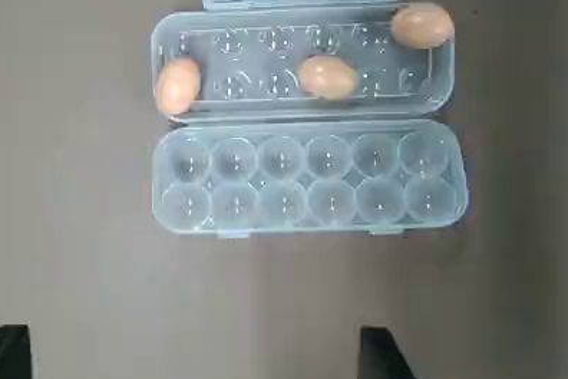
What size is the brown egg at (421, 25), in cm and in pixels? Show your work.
True size ≈ 5.6 cm
Opposite edges: (392, 25), (453, 25)
Size in pixels = 453 - 392 = 61 px
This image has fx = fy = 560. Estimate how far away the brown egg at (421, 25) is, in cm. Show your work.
Depth = focal length · true size / size in pixels = 560 · 5.6 / 61 = 51.4 cm
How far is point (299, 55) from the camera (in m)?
0.58
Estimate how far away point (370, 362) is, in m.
0.13
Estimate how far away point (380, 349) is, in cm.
12.4
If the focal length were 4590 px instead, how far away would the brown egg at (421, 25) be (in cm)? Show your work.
Depth = focal length · true size / size in pixels = 4590 · 5.6 / 61 = 421.4 cm
